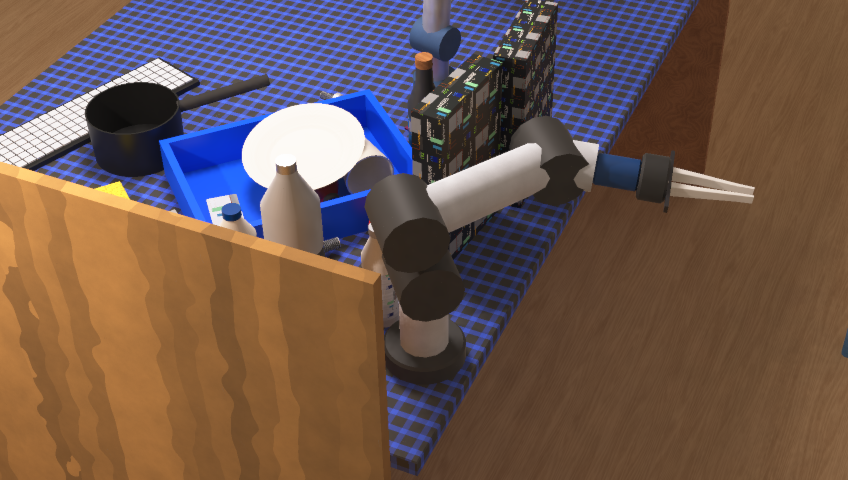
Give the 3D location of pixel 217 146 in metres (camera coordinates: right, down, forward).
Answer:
(-0.372, -0.169, 2.353)

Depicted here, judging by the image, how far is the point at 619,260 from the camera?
336.3 centimetres

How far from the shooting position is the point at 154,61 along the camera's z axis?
8.614 ft

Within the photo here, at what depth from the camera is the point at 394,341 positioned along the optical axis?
197.0 centimetres

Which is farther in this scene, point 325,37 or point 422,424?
point 325,37

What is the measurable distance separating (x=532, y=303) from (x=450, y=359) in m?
1.325

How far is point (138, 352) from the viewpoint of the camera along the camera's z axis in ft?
5.735

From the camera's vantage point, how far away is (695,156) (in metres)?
3.477

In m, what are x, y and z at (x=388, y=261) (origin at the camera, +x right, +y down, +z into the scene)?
(-0.048, 0.029, 1.783)

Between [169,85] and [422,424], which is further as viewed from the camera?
[169,85]

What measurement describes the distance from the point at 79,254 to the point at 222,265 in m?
0.229

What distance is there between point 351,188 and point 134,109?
0.479 meters

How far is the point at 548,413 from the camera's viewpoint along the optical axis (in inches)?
116.52

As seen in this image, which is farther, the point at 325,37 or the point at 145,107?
the point at 325,37

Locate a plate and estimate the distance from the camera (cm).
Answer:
[308, 138], 231.2 cm

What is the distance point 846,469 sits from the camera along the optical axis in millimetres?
2820

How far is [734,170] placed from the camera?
3650 millimetres

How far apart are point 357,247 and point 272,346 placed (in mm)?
597
